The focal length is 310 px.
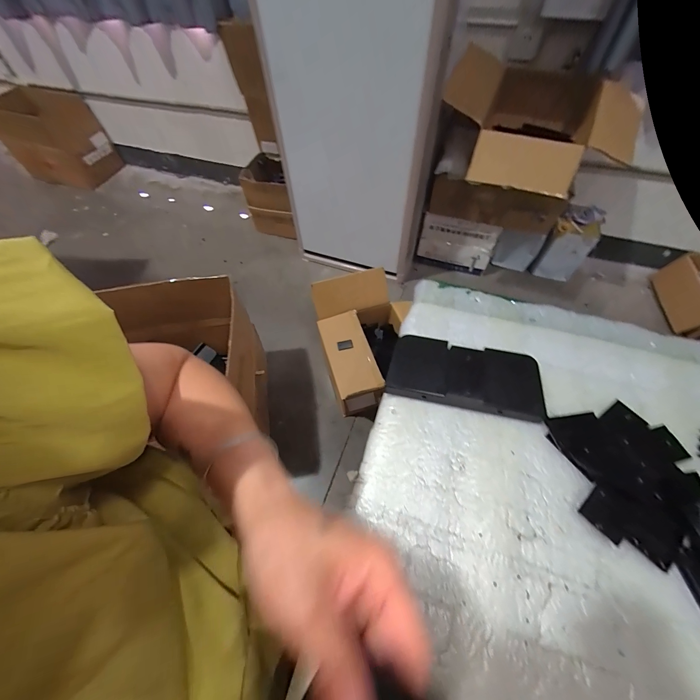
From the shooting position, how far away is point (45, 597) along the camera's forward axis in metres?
0.130

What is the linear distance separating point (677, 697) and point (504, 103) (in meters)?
1.376

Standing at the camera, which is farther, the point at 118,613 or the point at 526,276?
the point at 526,276

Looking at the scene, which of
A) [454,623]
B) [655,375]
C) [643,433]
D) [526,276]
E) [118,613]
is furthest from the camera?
[526,276]

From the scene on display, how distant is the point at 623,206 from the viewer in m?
1.319

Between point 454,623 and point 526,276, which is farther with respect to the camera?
point 526,276

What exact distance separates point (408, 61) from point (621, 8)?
0.582m

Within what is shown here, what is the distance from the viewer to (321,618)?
0.455 ft

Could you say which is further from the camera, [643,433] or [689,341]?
[689,341]

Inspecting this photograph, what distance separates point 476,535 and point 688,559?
0.575 feet

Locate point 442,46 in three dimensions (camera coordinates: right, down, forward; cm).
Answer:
(24.4, -80.5, 81.1)

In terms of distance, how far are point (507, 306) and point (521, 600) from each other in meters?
0.319

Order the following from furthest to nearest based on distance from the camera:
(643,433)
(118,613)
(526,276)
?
(526,276) → (643,433) → (118,613)

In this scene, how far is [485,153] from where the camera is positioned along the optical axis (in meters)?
0.965

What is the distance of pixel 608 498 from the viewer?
10.73 inches

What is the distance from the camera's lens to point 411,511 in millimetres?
288

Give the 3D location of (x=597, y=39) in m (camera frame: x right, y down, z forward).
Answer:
(0.737, -0.923, 0.909)

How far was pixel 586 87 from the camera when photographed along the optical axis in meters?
1.004

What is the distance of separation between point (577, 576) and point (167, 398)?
1.237ft

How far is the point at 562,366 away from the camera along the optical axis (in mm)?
357

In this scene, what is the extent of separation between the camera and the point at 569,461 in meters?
0.306

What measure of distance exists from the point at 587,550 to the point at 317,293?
106.1 cm

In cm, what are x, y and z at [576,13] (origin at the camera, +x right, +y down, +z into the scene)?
(66.8, -99.3, 90.1)
